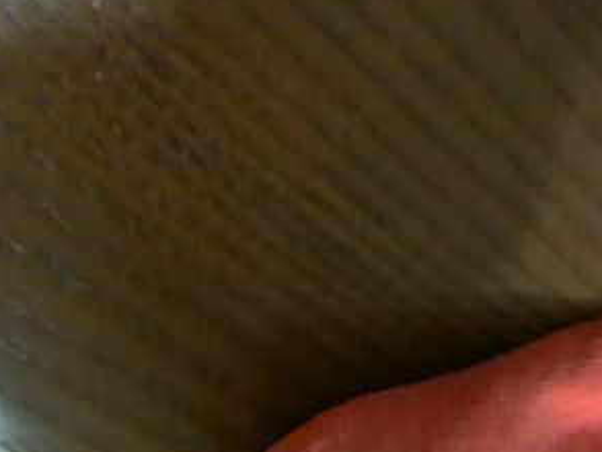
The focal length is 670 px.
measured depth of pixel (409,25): 3.2 in.
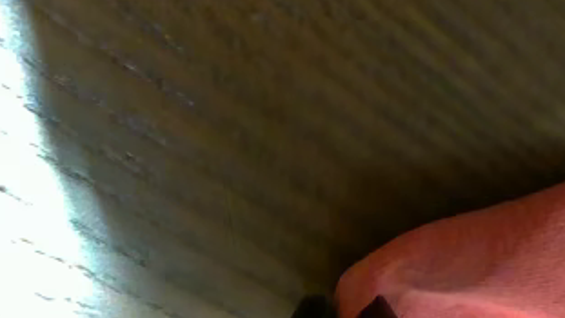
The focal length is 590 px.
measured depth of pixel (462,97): 3.4 in.
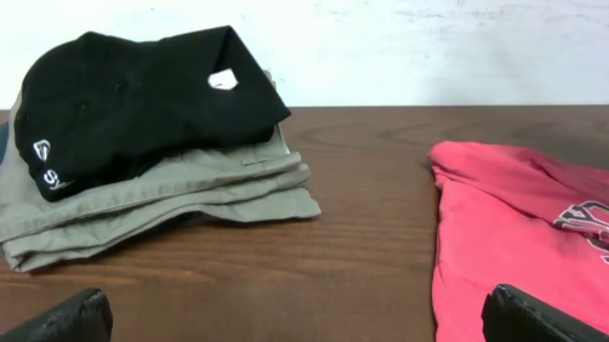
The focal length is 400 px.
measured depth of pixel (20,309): 11.2 in.
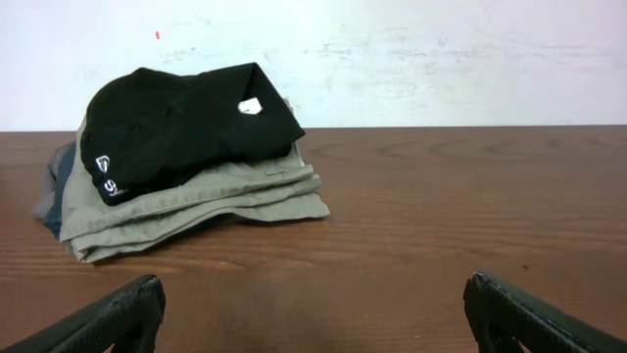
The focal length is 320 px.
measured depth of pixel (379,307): 11.0 in.
